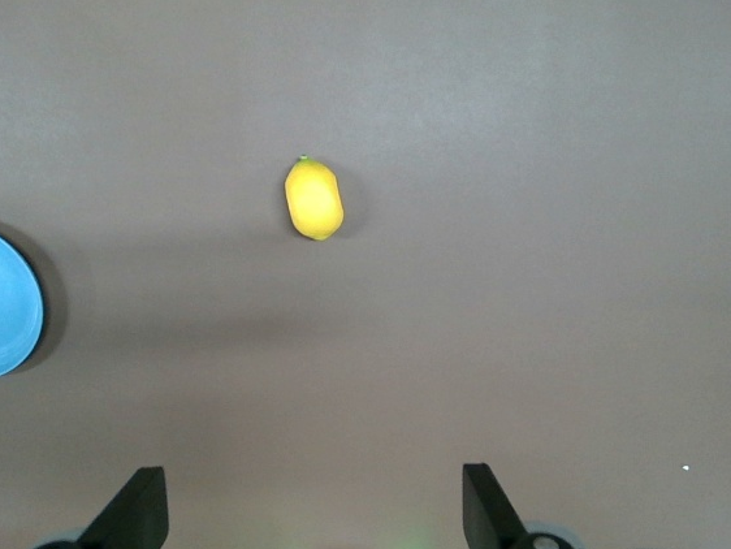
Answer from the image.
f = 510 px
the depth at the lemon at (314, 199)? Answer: About 52.7 cm from the camera.
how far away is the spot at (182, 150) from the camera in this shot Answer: 56.7 cm or so.
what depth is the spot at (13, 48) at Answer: I'd say 53.7 cm.
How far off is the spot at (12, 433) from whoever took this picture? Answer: The camera is 63.5 cm from the spot at (12, 433).
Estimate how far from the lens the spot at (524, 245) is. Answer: The depth is 60.6 cm.
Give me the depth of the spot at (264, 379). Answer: Its depth is about 63.1 cm.
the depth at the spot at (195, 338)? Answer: Its depth is about 61.6 cm.
